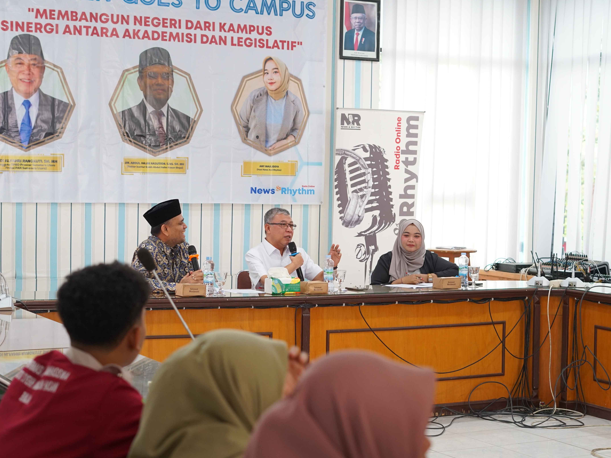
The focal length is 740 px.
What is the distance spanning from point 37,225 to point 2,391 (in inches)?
146

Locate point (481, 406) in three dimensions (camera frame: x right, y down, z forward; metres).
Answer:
(1.10, 1.11, 4.64)

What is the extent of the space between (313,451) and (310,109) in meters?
5.59

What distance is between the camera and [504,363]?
185 inches

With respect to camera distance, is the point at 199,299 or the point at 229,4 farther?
the point at 229,4

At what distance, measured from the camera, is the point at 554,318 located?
15.5 ft

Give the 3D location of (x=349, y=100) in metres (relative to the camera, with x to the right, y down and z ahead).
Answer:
(0.39, -1.13, 6.48)

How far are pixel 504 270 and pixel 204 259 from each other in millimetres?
2835

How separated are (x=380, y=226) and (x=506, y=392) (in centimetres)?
206

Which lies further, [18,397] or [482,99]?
[482,99]

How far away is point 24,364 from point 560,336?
362 cm

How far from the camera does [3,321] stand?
300cm

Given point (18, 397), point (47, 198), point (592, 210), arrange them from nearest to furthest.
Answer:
point (18, 397) < point (47, 198) < point (592, 210)

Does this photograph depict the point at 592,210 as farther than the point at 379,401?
Yes

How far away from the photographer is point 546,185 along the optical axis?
23.6ft

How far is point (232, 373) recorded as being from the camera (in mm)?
1037

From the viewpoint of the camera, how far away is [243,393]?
1046 mm

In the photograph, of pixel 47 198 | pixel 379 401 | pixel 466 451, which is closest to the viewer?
pixel 379 401

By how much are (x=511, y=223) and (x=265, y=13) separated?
10.2 ft

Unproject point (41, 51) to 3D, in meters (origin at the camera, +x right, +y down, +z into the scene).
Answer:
(-1.98, -1.33, 5.52)

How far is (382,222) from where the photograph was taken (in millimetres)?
6356

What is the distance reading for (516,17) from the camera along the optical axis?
716 cm

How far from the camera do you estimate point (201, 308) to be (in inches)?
158
